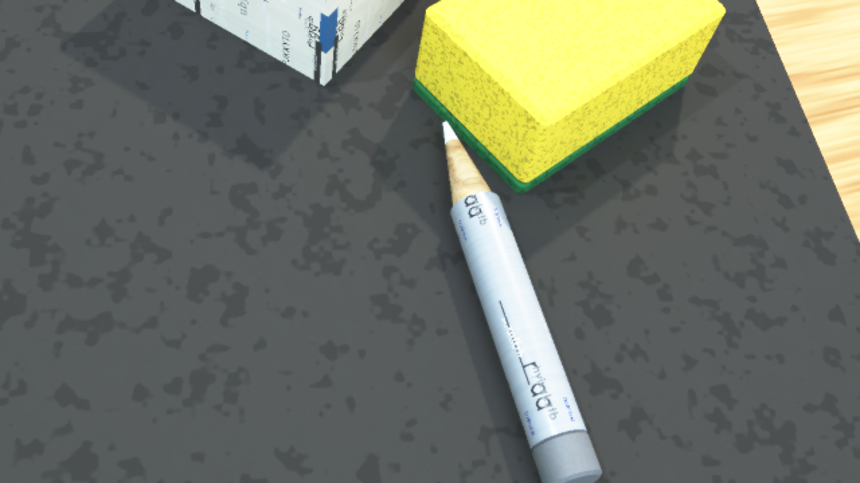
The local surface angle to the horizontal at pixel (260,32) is 90 deg.
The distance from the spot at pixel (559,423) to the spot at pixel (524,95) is 0.102 metres.
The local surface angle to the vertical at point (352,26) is 0 deg.
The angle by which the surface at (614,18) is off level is 0 deg.
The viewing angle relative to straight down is 32 deg.
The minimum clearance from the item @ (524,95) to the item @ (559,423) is 0.004 metres.
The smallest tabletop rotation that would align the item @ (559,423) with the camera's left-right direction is 74 deg.
